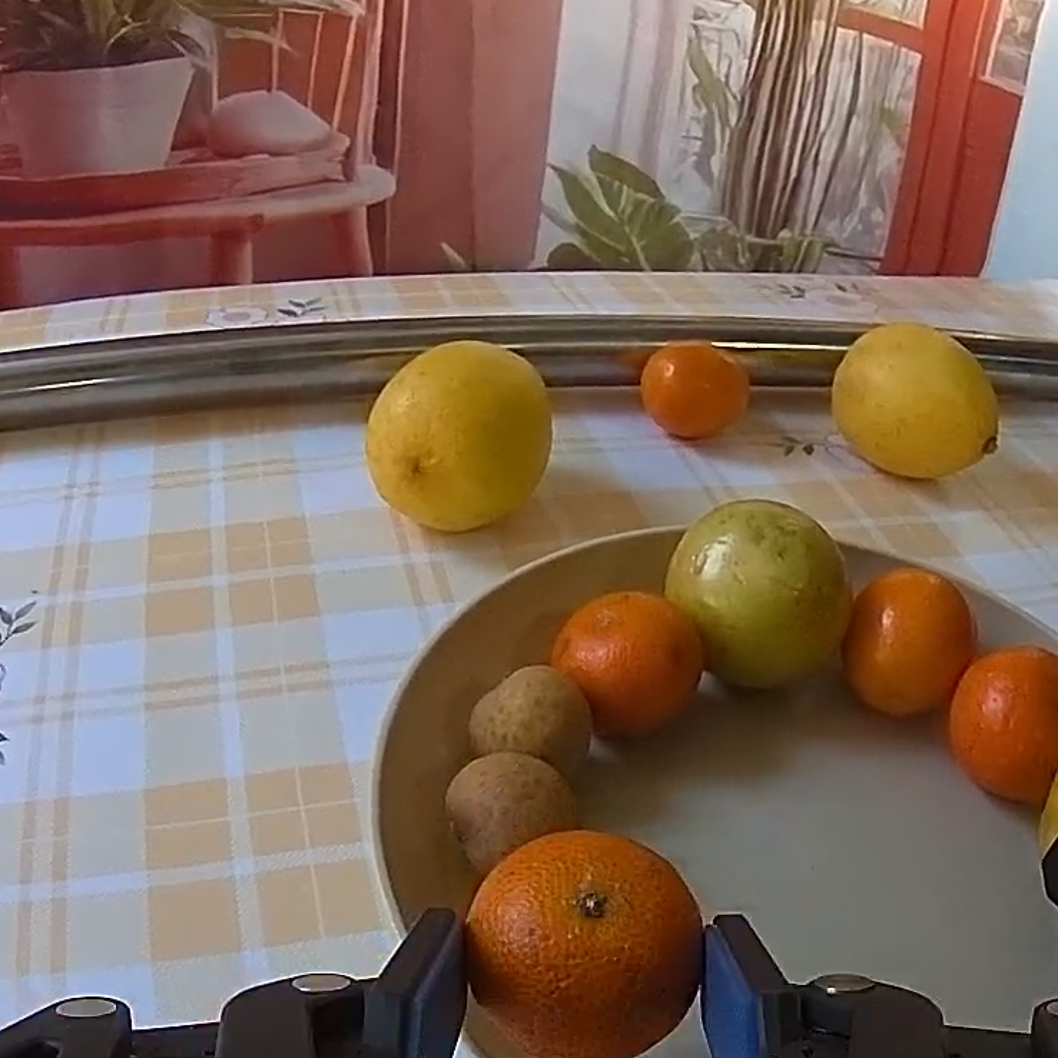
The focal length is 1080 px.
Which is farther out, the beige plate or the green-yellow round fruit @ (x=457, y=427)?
green-yellow round fruit
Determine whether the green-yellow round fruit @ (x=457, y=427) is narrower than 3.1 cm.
No
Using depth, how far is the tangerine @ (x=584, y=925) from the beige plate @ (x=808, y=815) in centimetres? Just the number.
11.6
